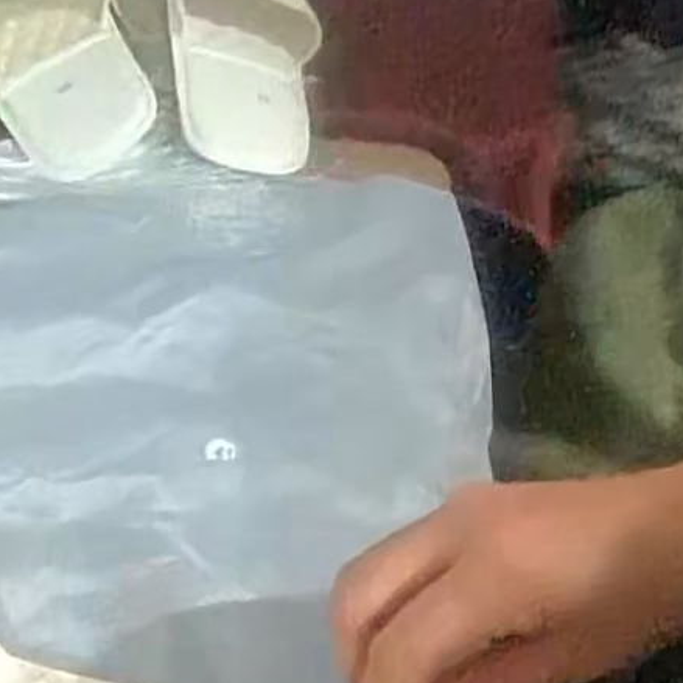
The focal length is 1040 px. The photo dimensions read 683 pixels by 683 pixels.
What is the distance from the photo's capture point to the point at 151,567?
1.508 feet

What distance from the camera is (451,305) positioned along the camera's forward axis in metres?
0.598

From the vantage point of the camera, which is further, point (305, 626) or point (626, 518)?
point (305, 626)

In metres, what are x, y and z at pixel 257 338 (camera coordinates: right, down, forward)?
(-0.046, -0.002, 0.565)

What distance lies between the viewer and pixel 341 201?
2.140 feet

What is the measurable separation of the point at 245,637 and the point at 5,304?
254 mm

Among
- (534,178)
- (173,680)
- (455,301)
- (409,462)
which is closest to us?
(173,680)

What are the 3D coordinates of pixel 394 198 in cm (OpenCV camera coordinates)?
(3.4, -9.1, 66.2)

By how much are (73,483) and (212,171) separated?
9.58 inches

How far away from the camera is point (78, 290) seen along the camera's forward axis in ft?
1.935

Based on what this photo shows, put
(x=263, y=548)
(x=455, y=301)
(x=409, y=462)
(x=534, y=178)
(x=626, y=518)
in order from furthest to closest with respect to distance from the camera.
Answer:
(x=534, y=178) > (x=455, y=301) > (x=409, y=462) > (x=263, y=548) > (x=626, y=518)

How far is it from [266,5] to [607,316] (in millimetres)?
354

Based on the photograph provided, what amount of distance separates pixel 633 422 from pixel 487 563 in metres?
0.520

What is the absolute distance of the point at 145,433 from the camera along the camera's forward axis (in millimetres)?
515

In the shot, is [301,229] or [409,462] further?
[301,229]

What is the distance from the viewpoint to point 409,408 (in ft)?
1.798

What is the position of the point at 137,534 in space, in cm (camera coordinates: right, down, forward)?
(-9.3, 8.8, 47.2)

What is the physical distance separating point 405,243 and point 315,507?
201 mm

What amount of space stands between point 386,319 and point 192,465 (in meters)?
0.148

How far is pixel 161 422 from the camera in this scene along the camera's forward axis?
520 mm

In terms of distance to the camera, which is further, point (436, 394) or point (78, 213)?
point (78, 213)

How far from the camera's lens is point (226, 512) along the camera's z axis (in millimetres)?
481

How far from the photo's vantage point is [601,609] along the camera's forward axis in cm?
30.5
